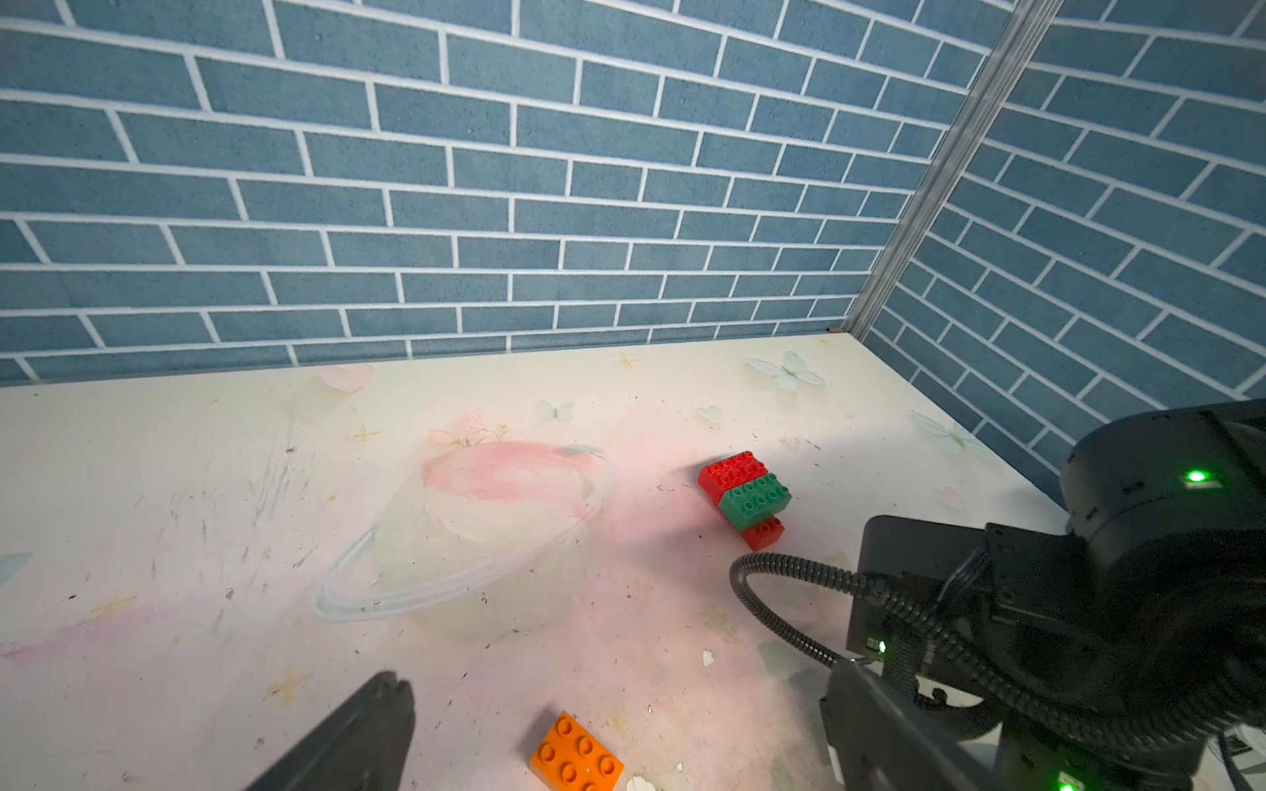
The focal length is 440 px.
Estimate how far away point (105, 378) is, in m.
0.449
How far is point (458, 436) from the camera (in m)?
0.451
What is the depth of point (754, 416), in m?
0.560
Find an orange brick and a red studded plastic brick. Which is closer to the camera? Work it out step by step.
Orange brick: at (573, 762), depth ~ 26.3 cm
Red studded plastic brick: at (740, 468), depth ~ 43.7 cm
Comparison: 26.3 < 43.7
Closer to the camera: orange brick
